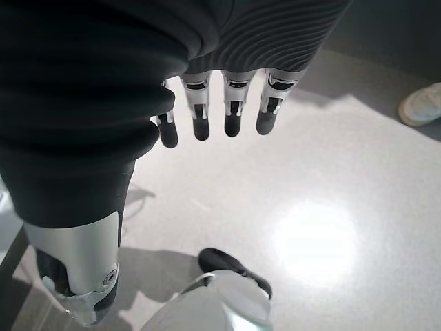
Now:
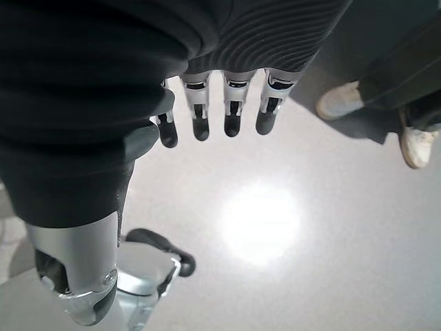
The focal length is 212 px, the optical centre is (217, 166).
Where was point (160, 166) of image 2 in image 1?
[228, 183]
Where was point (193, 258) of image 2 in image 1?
[268, 284]
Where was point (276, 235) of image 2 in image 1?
[362, 261]
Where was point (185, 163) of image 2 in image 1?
[252, 180]
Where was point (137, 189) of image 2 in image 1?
[206, 207]
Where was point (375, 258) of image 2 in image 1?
out of view
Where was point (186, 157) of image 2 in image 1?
[253, 174]
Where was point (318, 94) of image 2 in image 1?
[399, 96]
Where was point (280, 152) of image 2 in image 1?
[358, 165]
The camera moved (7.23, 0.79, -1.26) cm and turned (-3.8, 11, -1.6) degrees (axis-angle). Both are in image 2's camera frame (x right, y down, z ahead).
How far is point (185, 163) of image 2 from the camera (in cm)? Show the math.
In image 1: (252, 180)
Lens distortion: small
With the camera's turn undone = (252, 180) rotated by (3.8, -11, 1.6) degrees = (211, 166)
Shift in x = 211 - 185 = 26 px
Pixels from centre = 211 - 217 = -6 px
Depth = (focal length × move right - pixels from centre × move ahead) / shift = (212 × 7.23 - (-6) × (-1.26)) / 26 = (1532.76 - 7.56) / 26 = 1525.2 / 26 = 58.7 cm
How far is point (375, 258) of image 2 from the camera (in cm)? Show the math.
In image 1: out of view, so can't triangulate
Depth ≈ 65.5 cm
